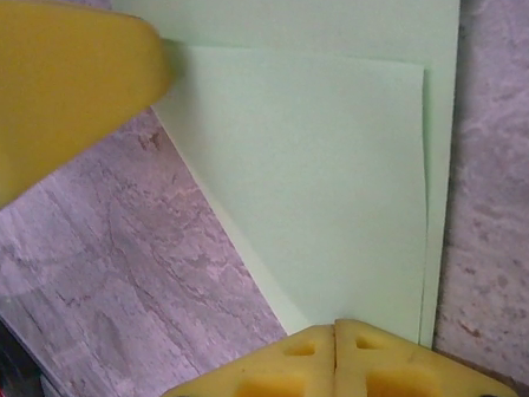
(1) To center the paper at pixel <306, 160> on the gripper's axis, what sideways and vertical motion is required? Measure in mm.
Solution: 6mm left, 37mm up
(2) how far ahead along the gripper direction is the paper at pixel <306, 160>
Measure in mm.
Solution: 10mm
